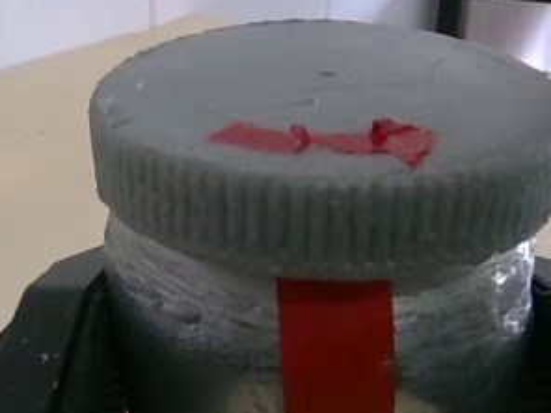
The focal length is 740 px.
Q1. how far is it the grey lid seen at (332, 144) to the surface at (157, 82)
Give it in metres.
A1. Around 0.023 m

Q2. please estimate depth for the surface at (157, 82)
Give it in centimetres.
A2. Around 7.8 cm

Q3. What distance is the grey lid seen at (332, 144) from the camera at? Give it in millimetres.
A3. Around 64 mm

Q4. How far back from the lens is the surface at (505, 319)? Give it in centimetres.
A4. Around 7.2 cm

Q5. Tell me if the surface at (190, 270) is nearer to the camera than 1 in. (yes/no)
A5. No

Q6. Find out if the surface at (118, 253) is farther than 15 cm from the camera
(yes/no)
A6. No

